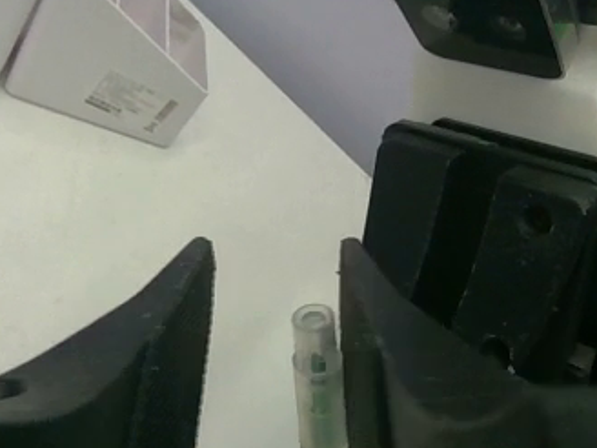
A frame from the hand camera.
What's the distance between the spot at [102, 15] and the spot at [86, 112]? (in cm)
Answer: 9.6 cm.
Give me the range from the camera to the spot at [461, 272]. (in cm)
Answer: 19.0 cm.
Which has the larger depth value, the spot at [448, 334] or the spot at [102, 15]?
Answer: The spot at [102, 15].
